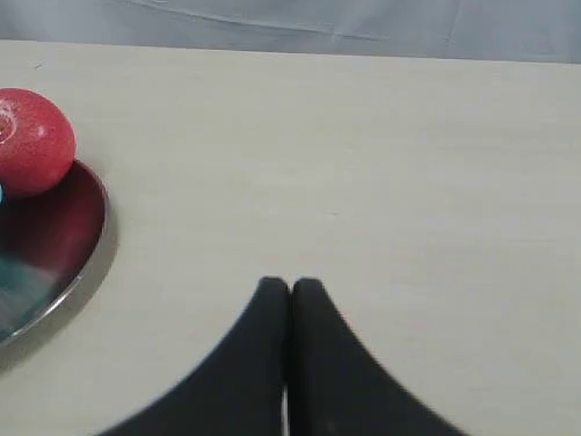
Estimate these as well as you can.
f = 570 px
[request] How far off is the point at x=517, y=383 from whoever took this picture?
[reply] The camera is 31.9 centimetres from the point at x=517, y=383.
[request] what is distance of the point at x=566, y=144 to the camera
[reply] 50.6 centimetres, roughly.
[request] How far does the point at x=419, y=258 lie from the point of view of this shot?
[reply] Close to 39.5 centimetres.
